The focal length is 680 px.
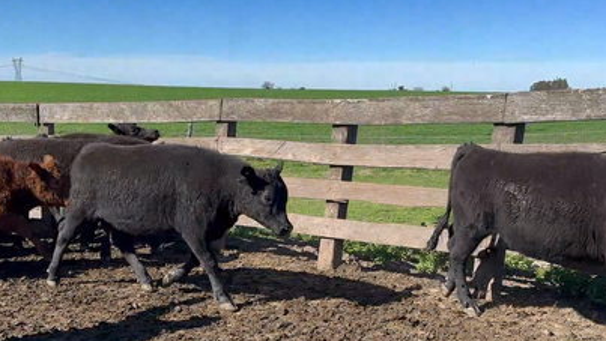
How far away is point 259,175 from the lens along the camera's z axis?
7586 millimetres

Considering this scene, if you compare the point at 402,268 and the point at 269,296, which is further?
the point at 402,268

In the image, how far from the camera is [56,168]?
9320mm

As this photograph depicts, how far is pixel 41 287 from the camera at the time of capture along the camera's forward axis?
7.87 m

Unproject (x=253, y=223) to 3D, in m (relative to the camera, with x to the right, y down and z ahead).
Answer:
(-0.83, 0.88, 11.34)

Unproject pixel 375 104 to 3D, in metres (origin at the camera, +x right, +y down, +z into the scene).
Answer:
(0.90, -0.82, 8.45)

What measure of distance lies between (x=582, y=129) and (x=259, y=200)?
31407 mm

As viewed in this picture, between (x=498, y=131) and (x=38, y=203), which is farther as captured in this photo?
(x=38, y=203)

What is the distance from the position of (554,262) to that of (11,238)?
8181mm

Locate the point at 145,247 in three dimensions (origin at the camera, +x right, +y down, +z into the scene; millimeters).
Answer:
(-2405, 1171, 10396)

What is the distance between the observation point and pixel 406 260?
31.0 ft

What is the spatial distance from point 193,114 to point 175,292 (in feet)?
11.2

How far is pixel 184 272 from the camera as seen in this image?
7.80 meters

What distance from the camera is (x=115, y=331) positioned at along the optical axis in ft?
20.5

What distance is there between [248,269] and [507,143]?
12.0ft

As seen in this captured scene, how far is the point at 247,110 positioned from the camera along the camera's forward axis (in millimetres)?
9676

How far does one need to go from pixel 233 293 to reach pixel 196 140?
3485mm

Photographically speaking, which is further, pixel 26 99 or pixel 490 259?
pixel 26 99

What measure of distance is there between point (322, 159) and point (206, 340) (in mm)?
3390

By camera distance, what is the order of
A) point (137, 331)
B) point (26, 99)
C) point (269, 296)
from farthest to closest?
point (26, 99) → point (269, 296) → point (137, 331)

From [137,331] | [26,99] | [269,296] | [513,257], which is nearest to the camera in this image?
[137,331]

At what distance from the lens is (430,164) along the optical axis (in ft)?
26.0

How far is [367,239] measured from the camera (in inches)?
329
